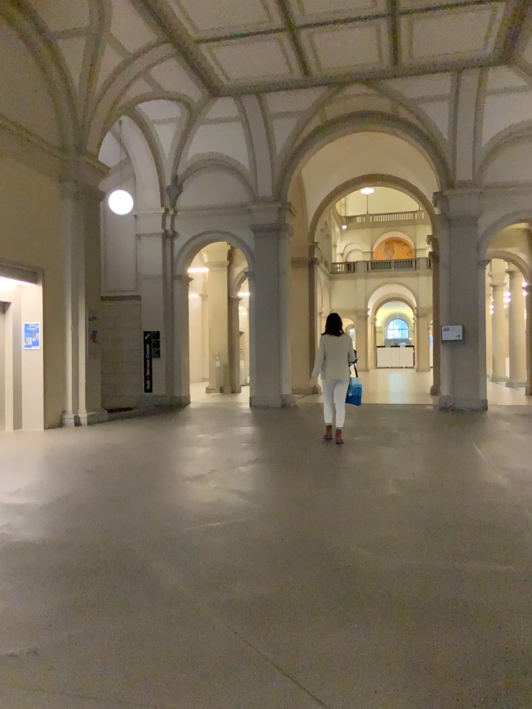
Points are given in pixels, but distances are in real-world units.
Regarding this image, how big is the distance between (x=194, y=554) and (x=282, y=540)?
572mm

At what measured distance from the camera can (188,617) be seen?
2.61 m

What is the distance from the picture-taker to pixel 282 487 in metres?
4.97

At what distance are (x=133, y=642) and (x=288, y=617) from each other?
0.67m

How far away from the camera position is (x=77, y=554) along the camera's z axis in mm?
3457

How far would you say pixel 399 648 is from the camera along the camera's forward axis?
2332 mm

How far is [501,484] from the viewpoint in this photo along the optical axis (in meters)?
4.93

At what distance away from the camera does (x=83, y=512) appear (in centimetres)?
432

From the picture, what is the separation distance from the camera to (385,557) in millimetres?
3344

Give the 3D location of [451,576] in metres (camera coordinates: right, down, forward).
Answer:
(0.96, 1.16, 3.05)

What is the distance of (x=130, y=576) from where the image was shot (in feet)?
10.2

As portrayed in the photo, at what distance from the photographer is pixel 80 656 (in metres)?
2.30

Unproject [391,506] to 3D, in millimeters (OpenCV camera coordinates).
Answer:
(918, 1147, 4367)

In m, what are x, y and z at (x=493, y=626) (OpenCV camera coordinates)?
(0.97, 1.17, 2.51)
